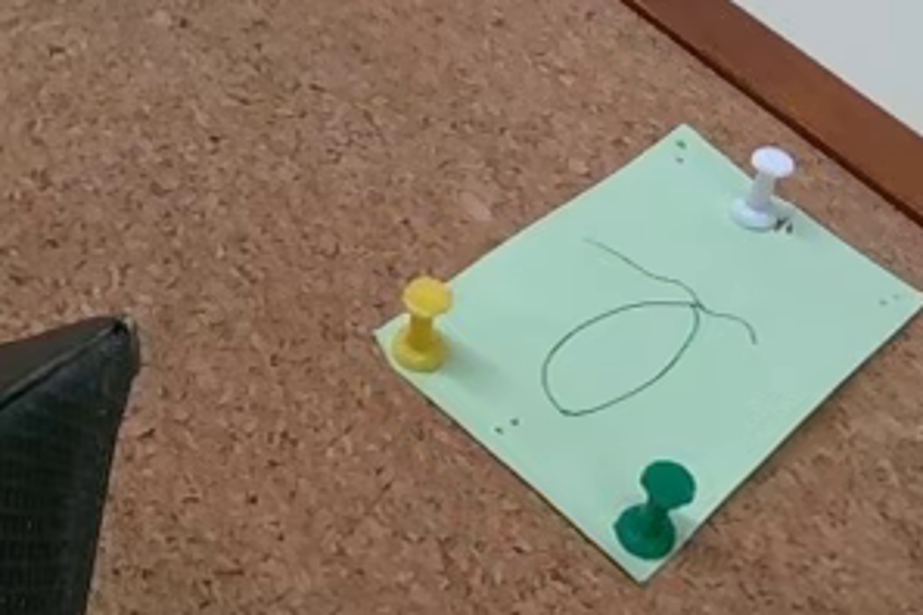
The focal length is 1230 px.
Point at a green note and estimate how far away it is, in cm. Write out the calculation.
Pixel: (654, 346)
Edge pixels: (535, 222), (776, 442)
Apparent size = sqrt((776 - 535)^2 + (442 - 222)^2) = 326 px
Actual size: about 4.9 cm
Depth = focal length * actual size / apparent size = 1230 * 4.9 / 326 = 18.5 cm
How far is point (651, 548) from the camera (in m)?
0.153
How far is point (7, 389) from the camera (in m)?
0.081
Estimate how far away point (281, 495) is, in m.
0.152
